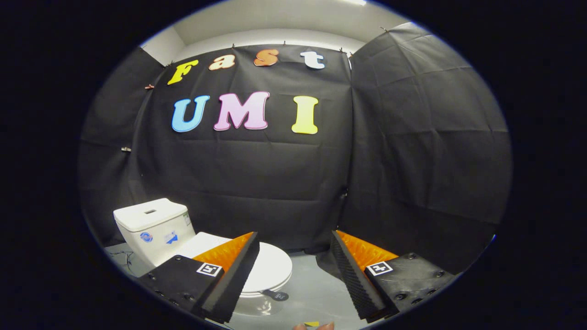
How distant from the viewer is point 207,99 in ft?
2.773

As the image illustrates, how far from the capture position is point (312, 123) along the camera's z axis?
939mm

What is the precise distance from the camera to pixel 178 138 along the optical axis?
82.0 cm

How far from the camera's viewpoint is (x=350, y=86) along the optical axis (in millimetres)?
981

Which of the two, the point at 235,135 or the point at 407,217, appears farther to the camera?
the point at 235,135

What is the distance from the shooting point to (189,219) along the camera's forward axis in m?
0.524

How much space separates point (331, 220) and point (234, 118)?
1.074 m

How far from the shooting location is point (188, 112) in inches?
32.54

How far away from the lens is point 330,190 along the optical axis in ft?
3.168

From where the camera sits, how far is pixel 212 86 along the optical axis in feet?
2.772

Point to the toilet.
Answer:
(156,229)

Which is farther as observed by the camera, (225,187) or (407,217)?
(225,187)

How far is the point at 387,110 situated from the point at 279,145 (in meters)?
0.728

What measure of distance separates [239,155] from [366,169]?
0.803m

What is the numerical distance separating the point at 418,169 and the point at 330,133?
0.623 metres

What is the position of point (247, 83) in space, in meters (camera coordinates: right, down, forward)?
(-0.376, -0.724, 0.881)

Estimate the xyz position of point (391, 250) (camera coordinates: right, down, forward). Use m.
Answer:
(0.527, 0.533, 0.561)
